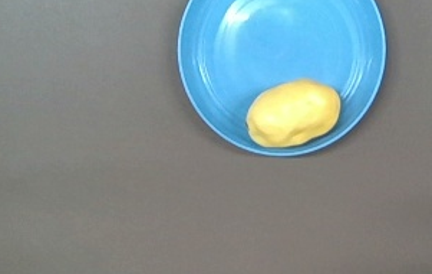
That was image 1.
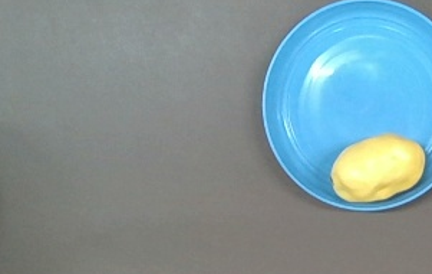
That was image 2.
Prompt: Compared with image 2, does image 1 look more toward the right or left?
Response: right

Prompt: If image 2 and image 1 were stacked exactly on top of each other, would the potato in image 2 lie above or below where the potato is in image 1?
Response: below

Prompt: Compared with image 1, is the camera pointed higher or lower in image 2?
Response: higher

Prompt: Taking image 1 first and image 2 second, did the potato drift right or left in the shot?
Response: right

